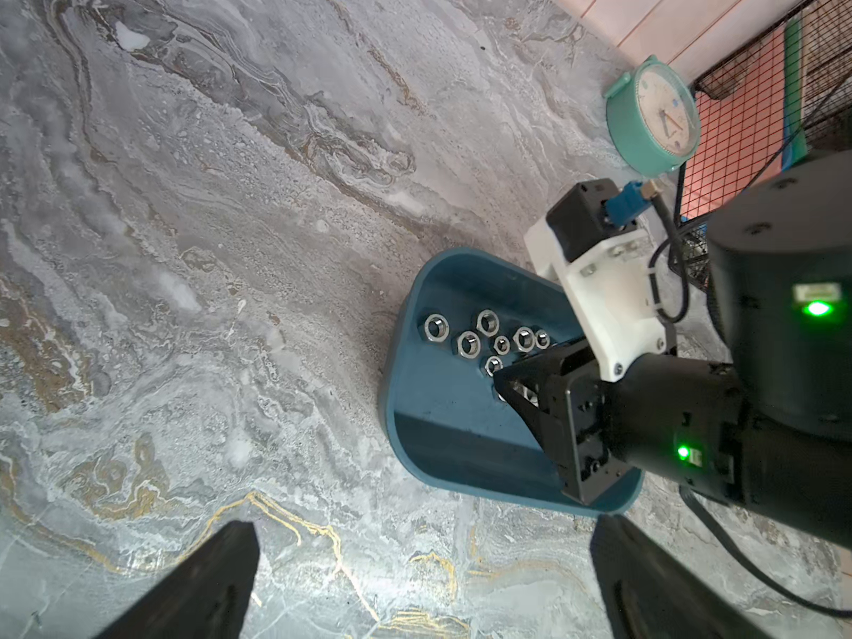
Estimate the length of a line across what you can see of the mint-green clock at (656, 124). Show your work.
True span ≈ 12.4 cm
Edges: (623, 74), (681, 163)
Apparent span = √((681 − 623)² + (163 − 74)²) = 106 px
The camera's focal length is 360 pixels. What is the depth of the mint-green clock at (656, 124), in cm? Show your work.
Distance from the camera = focal length × true span ÷ apparent span = 360 × 12.4 ÷ 106 = 42.1 cm
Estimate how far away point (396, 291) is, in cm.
31.2
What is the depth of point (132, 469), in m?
0.227
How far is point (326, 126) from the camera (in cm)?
30.8
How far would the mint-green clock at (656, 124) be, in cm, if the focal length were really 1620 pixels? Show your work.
Distance from the camera = focal length × true span ÷ apparent span = 1620 × 12.4 ÷ 106 = 189.5 cm
